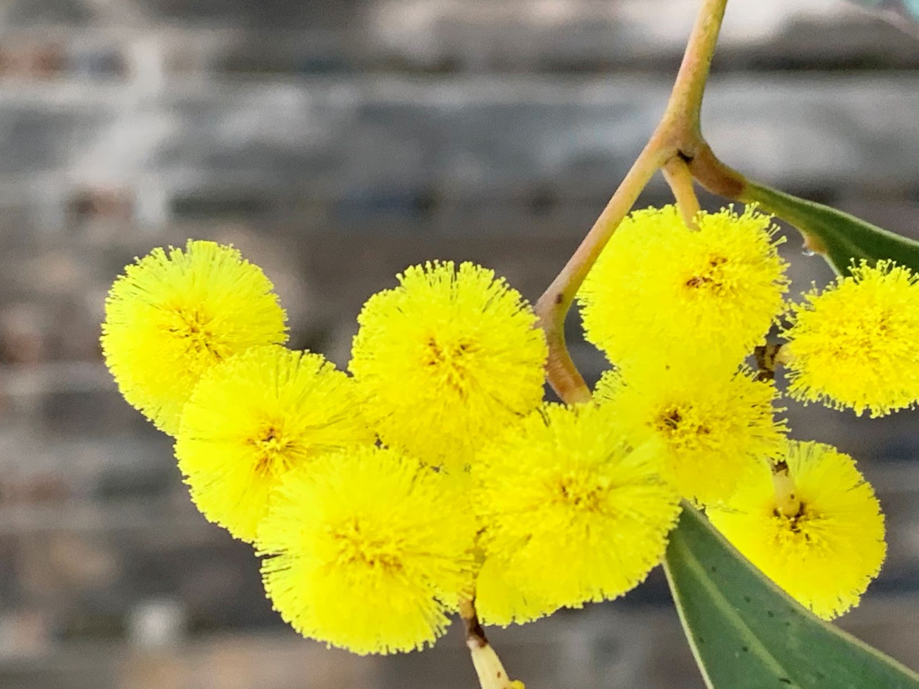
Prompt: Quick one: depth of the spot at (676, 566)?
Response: 6.7 centimetres.

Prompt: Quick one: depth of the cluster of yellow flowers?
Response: 6.2 centimetres.

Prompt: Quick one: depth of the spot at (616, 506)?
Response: 6.0 centimetres.

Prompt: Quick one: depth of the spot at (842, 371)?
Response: 6.7 centimetres.

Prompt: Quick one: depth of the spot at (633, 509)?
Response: 6.0 centimetres.

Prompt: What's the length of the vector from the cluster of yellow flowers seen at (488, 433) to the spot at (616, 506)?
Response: 0.7 centimetres.

